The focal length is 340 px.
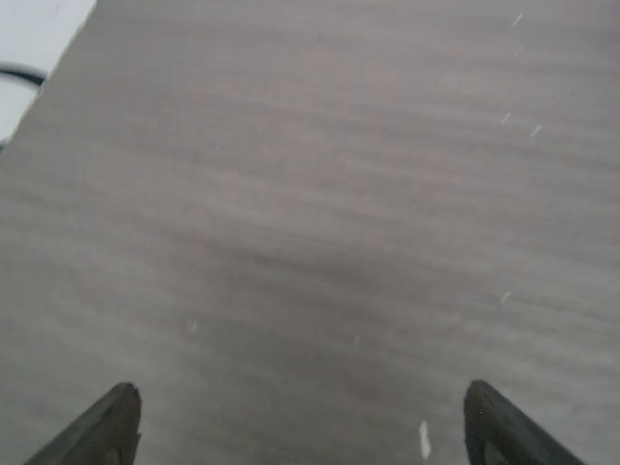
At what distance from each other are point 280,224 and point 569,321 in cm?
12.9

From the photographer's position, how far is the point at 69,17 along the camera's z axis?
0.903 ft

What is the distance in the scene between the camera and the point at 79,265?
162 mm

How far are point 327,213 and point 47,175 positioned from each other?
0.165 meters

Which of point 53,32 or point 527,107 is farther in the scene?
point 53,32

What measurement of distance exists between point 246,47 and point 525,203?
18.2 cm

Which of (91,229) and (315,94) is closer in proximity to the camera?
(91,229)

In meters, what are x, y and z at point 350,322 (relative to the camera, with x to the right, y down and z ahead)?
(0.017, 0.036, 0.149)

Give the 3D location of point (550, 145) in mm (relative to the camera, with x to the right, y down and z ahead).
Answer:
(122, -42, 180)

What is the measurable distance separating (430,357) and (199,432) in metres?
0.098

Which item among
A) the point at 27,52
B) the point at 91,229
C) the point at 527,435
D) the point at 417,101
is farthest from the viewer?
the point at 27,52

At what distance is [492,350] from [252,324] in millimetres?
100

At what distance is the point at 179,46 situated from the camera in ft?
0.720

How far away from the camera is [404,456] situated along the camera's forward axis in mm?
132

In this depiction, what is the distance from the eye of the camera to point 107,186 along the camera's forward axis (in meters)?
0.180

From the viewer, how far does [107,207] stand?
17.5cm

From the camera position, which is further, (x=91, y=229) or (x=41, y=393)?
(x=91, y=229)

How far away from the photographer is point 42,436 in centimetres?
13.4

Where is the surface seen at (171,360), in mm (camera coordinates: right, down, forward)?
(-60, 52, 144)

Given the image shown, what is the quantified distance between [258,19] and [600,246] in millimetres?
227

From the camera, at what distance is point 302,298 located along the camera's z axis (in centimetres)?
15.3

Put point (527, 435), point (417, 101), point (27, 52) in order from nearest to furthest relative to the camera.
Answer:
point (527, 435) < point (417, 101) < point (27, 52)

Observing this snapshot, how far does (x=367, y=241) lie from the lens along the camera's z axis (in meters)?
0.162
